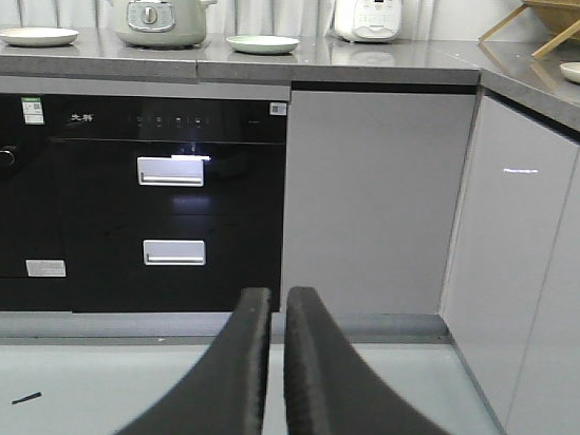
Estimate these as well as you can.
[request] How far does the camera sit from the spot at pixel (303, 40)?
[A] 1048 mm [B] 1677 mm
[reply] B
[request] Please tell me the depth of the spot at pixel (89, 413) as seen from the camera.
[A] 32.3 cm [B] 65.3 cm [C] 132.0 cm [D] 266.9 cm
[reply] C
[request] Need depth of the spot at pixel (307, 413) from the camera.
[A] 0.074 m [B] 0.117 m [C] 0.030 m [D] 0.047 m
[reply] A
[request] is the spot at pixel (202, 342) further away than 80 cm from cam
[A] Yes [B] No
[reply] A
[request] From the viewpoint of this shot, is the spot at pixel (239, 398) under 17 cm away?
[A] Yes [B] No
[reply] A
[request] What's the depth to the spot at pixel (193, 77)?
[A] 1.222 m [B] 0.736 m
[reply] A
